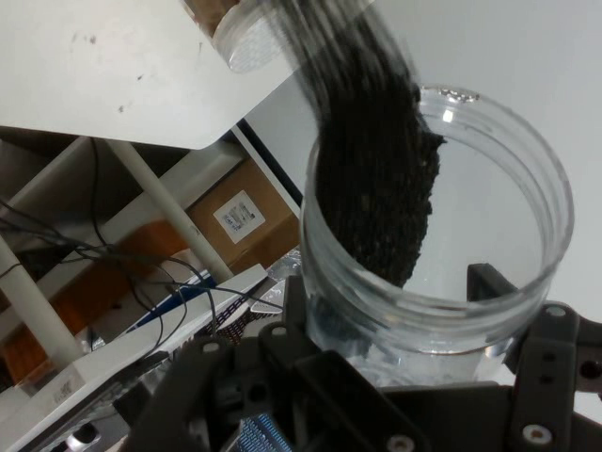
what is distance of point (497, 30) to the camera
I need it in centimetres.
76.9 cm.

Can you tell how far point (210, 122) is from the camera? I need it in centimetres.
77.8 cm.

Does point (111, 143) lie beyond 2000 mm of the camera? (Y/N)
N.

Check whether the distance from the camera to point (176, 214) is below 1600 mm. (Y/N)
Y.

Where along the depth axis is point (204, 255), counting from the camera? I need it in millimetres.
1147 mm.

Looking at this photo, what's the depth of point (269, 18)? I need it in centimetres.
34.0 cm.

